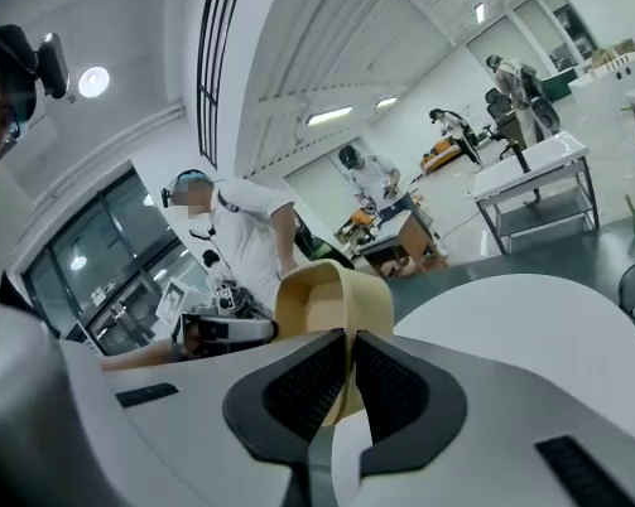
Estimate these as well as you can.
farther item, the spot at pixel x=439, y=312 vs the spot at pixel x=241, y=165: the spot at pixel x=241, y=165
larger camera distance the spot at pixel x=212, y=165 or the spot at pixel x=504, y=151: the spot at pixel x=212, y=165
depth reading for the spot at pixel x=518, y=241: 0.95 m
